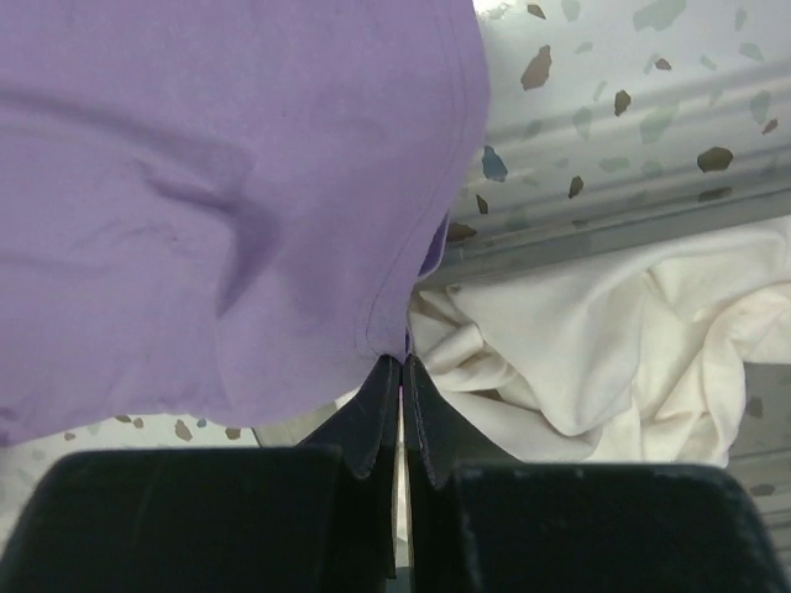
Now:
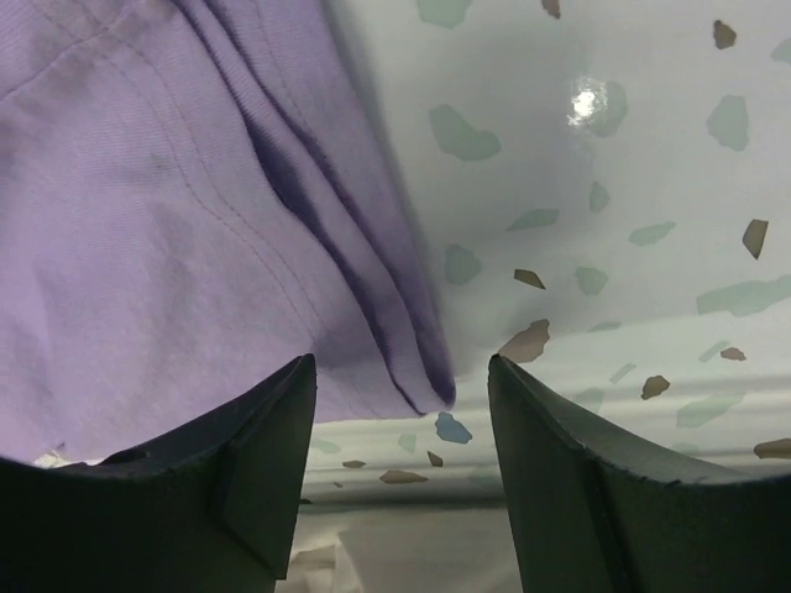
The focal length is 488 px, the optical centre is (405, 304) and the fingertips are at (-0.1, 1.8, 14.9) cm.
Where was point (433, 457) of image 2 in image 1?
[480, 202]
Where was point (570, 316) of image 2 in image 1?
[562, 41]
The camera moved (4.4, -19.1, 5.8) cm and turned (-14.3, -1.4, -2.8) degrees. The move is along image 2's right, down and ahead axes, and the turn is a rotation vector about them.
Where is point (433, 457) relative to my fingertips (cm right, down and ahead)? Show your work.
Match in image 1: (480, 202)
Lens distortion: small
Corrected for the turn = (480, 202) rotated by (14.3, 1.4, 2.8) degrees = (508, 69)
Shift in y = 69 - 457 = -388 px
Pixels from centre = 69 - 304 = -235 px
Depth = (focal length · move down - pixels from centre · move ahead) / shift = (488 · (-19.1) - (-235) · 5.8) / (-388) = (-9320.8 - (-1363)) / (-388) = -7957.8 / (-388) = 20.5 cm
Right of the camera = (x - centre x) · depth / focal length = (433 - 405) · 20.5 / 488 = 1.2 cm
Down from the camera = (y - centre y) · depth / focal length = (457 - 304) · 20.5 / 488 = 6.4 cm
From the fingertips = (right, down, depth) - fingertips = (1.2, 6.4, 20.5) - (-0.1, 1.8, 14.9) = (1.3, 4.6, 5.6) cm
Between the fingers? no
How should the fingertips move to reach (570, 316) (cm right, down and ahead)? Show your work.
Match in image 1: (562, 41)
Lens distortion: small
Corrected for the turn = (562, 41) rotated by (14.3, 1.4, 2.8) degrees = (626, -138)
Shift in y = -138 - 316 = -454 px
Pixels from centre = -138 - 304 = -442 px
Depth = (focal length · move down - pixels from centre · move ahead) / shift = (488 · (-19.1) - (-442) · 5.8) / (-454) = (-9320.8 - (-2563.6)) / (-454) = -6757.2 / (-454) = 14.9 cm
Right of the camera = (x - centre x) · depth / focal length = (570 - 405) · 14.9 / 488 = 5.0 cm
Down from the camera = (y - centre y) · depth / focal length = (316 - 304) · 14.9 / 488 = 0.4 cm
From the fingertips = (right, down, depth) - fingertips = (5.0, 0.4, 14.9) - (-0.1, 1.8, 14.9) = (5.1, -1.4, 0.0) cm
Between the fingers? no
